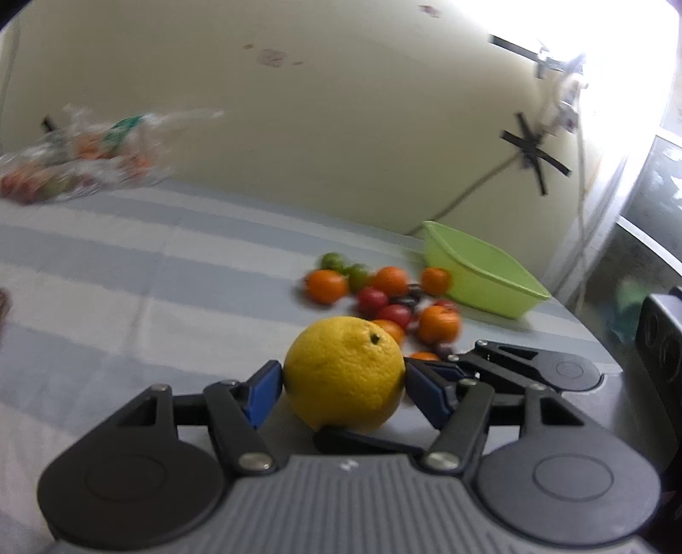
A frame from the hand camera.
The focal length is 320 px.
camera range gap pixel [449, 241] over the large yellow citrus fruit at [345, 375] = 37.0 centimeters
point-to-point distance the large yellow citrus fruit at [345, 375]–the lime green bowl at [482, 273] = 26.9 centimeters
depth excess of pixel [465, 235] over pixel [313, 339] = 35.9 centimeters
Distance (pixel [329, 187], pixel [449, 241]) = 21.6 centimeters
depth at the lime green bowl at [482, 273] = 34.0 centimeters
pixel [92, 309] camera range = 17.3 centimeters
